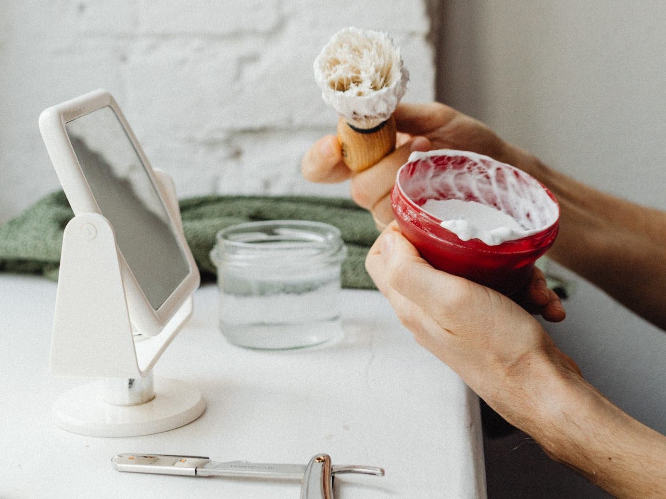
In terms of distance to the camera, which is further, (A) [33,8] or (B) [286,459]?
(A) [33,8]

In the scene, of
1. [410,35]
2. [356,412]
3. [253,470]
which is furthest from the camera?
[410,35]

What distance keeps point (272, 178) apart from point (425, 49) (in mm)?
306

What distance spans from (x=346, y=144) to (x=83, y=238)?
292 millimetres

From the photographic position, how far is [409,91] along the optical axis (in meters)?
1.05

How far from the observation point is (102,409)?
0.51m

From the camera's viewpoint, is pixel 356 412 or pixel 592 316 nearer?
pixel 356 412

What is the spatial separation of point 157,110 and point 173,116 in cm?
3

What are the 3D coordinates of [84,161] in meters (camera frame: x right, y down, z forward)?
(-0.16, -0.06, 0.47)

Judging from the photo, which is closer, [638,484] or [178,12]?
[638,484]

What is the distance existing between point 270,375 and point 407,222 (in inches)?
7.6

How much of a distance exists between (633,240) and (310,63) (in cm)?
52

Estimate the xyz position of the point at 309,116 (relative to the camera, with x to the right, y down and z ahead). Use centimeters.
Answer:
(-4, -20, 108)

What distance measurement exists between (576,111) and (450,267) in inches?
28.0

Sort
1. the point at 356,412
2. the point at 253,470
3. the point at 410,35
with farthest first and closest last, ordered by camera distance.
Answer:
1. the point at 410,35
2. the point at 356,412
3. the point at 253,470

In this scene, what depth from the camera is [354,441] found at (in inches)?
19.2

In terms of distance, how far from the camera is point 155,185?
583 millimetres

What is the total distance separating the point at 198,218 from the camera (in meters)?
0.97

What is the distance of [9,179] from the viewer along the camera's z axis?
3.82 feet

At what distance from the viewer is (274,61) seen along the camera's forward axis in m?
1.07

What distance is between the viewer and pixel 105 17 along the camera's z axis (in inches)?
43.1

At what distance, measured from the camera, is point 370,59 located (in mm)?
535

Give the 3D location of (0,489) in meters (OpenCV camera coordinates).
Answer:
(-0.20, 0.14, 0.42)
